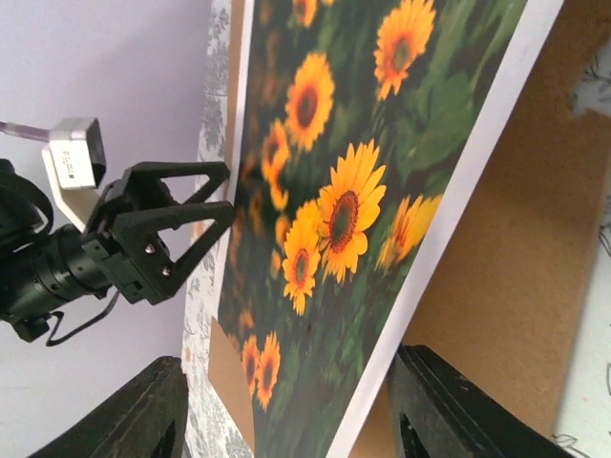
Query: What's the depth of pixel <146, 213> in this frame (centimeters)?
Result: 26.2 cm.
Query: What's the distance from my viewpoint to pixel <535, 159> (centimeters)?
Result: 12.7 cm.
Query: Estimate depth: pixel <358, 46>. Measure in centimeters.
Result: 19.7 cm.
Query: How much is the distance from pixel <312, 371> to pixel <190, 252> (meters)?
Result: 0.117 m.
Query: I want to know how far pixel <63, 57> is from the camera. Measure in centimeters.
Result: 41.6 cm.
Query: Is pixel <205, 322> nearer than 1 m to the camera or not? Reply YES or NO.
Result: YES.
